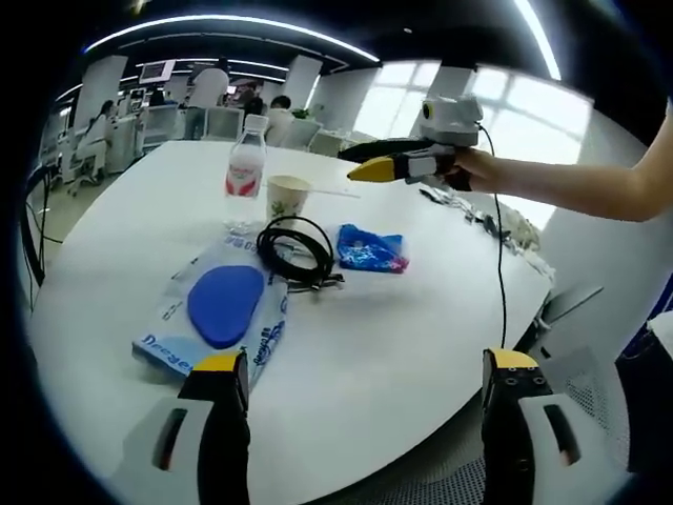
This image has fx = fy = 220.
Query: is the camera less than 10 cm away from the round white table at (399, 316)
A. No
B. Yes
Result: A
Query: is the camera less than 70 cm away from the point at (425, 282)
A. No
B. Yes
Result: B
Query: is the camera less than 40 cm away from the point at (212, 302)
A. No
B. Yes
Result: B
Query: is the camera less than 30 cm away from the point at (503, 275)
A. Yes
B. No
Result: B
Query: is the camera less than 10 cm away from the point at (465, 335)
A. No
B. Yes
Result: A
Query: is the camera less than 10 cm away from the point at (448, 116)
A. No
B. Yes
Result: A
